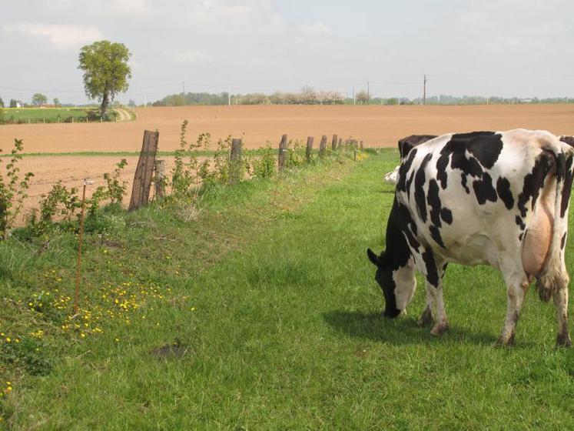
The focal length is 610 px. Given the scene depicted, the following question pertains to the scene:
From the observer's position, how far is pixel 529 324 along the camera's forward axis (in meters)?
6.10

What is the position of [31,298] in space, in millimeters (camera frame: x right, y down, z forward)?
(-2491, 804, 5930)

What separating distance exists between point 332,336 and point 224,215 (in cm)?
597

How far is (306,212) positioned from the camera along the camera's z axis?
527 inches

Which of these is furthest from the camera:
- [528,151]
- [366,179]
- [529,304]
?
[366,179]

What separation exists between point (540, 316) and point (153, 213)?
6.23 meters

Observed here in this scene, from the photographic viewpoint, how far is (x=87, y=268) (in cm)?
721

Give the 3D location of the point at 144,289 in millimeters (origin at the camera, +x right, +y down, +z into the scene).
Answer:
(-1703, 879, 7297)

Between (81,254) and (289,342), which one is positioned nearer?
(289,342)

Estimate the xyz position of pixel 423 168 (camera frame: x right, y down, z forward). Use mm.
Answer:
(1342, -466, 6008)

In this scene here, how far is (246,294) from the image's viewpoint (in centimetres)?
729

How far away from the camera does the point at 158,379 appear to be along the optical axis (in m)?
4.86

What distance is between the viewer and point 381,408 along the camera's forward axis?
14.9 feet

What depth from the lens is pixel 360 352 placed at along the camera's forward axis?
18.3 feet

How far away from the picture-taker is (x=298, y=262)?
8.32 meters

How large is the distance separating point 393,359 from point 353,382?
2.01 feet

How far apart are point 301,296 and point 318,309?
1.55 ft

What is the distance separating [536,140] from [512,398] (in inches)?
86.4

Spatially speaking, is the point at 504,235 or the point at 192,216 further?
the point at 192,216

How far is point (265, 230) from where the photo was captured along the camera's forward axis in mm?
11227

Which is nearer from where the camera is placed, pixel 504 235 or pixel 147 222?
pixel 504 235

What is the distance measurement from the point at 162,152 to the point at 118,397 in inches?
1421

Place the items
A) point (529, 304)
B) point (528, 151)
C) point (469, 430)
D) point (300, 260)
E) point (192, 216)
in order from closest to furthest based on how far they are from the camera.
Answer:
point (469, 430), point (528, 151), point (529, 304), point (300, 260), point (192, 216)
